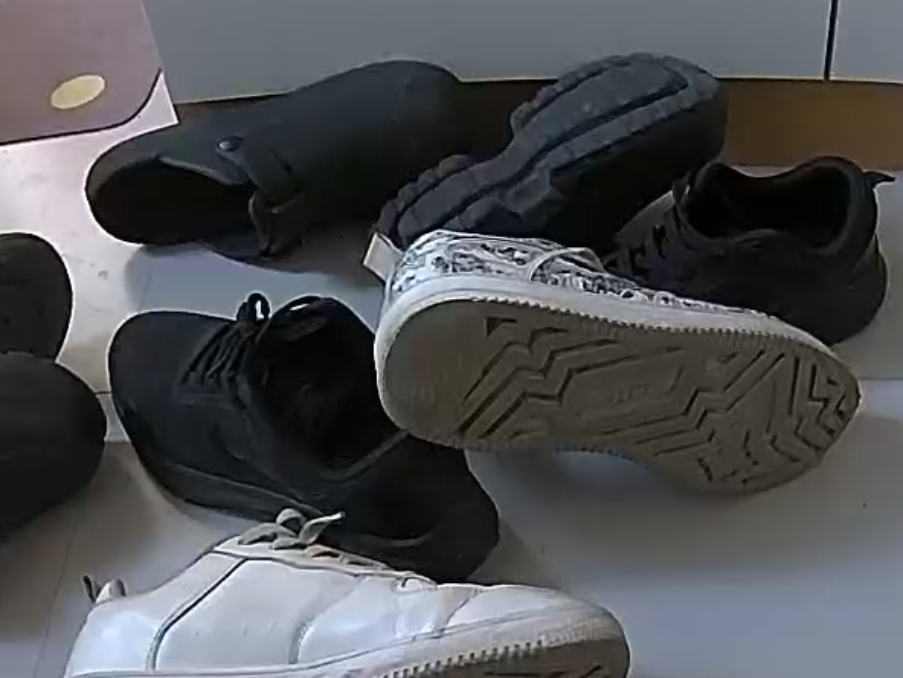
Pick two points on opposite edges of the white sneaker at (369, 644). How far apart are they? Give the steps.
True size ≈ 27.6 cm
Edge pixels: (65, 674), (617, 621)
Apparent size = √((617 - 65)² + (674 - 621)²) = 555 px
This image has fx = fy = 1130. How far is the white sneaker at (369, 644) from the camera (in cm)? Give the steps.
Depth = focal length · true size / apparent size = 1130 · 27.6 / 555 = 56.2 cm
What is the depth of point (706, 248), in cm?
62.9
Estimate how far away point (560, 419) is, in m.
0.566
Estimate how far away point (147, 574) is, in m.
0.679
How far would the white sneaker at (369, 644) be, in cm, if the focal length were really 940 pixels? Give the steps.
Depth = focal length · true size / apparent size = 940 · 27.6 / 555 = 46.7 cm
